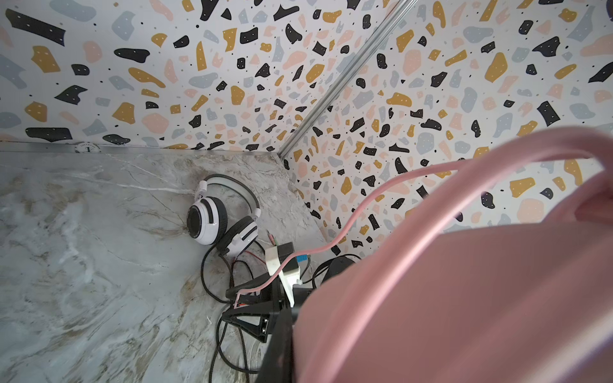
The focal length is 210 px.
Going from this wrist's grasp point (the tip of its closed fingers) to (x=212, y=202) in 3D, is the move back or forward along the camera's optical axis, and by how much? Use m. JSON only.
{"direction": "forward", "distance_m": 0.366}

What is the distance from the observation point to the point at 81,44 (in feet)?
1.104

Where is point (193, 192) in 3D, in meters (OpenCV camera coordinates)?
(-0.281, -0.021, 0.556)

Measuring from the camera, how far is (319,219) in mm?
912

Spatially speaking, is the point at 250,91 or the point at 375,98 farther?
the point at 375,98

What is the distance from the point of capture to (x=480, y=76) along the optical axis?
0.572 meters

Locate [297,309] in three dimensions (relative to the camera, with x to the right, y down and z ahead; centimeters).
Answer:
(-0.8, 16.3, 34.9)

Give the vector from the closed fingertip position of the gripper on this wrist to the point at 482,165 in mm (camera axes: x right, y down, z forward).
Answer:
(51, -60, -34)

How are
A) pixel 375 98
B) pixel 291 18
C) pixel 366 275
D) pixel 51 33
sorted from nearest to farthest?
pixel 366 275 < pixel 51 33 < pixel 291 18 < pixel 375 98

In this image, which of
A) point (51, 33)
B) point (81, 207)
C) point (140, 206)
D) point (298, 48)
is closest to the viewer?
point (51, 33)

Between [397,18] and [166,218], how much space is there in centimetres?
80.4

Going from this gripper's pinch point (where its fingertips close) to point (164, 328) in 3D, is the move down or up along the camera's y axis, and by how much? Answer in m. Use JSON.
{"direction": "down", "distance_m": 0.159}

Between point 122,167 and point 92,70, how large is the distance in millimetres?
177

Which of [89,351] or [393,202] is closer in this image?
[89,351]

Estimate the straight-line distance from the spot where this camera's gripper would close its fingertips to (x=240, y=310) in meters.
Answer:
0.282

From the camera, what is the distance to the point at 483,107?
579 millimetres

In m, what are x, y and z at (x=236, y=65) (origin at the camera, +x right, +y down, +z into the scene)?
(-0.156, -0.299, 0.508)

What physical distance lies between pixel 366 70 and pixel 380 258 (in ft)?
2.625

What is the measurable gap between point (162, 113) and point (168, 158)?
105 mm

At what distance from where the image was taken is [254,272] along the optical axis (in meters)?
0.555

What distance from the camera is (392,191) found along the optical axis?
2.410 ft

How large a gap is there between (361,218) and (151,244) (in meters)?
0.646

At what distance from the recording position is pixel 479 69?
571mm

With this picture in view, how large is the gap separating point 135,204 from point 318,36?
1.891 feet

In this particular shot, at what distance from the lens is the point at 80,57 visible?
348mm

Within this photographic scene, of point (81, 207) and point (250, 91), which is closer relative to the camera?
point (81, 207)

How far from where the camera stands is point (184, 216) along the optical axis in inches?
19.93
